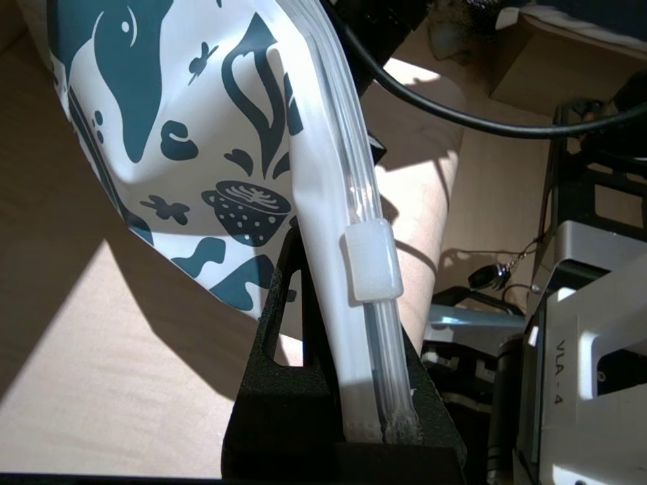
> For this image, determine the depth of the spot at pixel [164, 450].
8.2 inches
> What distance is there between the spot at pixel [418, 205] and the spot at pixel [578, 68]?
50.3 inches
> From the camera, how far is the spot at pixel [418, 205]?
12.4 inches
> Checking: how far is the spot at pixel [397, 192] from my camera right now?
12.4 inches
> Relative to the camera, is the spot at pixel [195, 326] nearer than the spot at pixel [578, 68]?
yes
